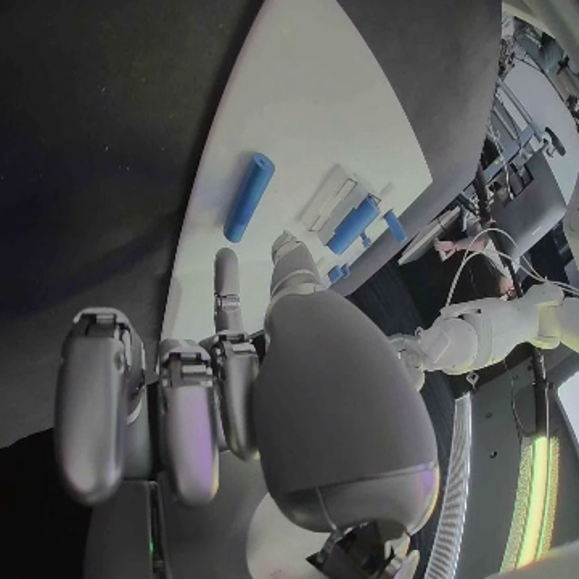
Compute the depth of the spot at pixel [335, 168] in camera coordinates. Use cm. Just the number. 16.5
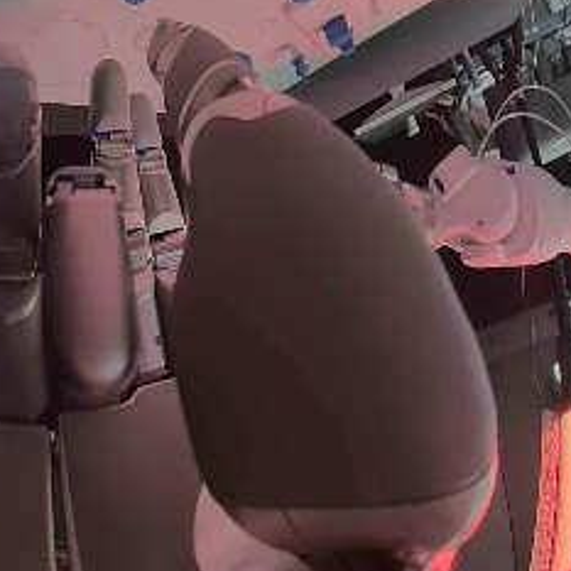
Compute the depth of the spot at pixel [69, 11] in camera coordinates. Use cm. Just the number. 12.5
